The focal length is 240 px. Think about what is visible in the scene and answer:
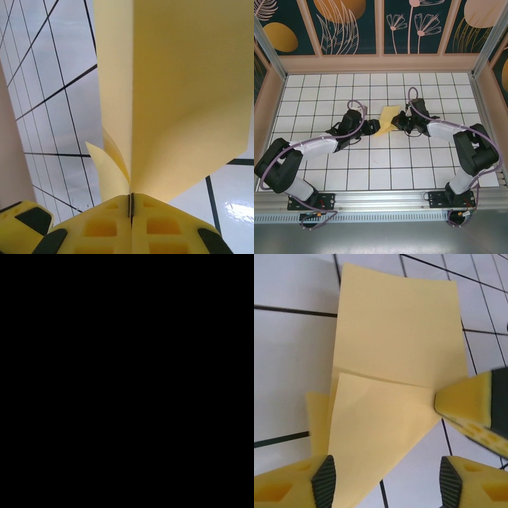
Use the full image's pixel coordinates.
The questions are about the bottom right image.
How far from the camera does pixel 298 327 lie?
0.198m

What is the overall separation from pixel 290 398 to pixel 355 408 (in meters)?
0.057

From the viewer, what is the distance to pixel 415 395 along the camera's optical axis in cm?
16.7

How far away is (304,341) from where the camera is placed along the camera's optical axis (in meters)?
0.198

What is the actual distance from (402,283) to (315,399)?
11.9cm

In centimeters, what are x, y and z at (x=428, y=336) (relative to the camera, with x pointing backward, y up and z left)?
(-19.1, 3.5, -3.8)

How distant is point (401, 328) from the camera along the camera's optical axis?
18.9cm

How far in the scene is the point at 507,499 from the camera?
0.234 ft

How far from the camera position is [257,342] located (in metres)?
0.175

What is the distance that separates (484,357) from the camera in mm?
373

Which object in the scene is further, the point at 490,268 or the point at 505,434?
the point at 490,268

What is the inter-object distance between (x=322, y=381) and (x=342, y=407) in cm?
5.4

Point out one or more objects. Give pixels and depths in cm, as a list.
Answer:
- paper (391, 347): 18.1 cm

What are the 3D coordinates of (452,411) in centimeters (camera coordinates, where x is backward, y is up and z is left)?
(-15.3, -2.0, -4.5)

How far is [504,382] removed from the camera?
0.141 metres

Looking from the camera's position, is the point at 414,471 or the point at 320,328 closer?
the point at 320,328

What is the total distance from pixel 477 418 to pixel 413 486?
0.119m

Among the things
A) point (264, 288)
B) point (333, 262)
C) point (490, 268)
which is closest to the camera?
point (264, 288)
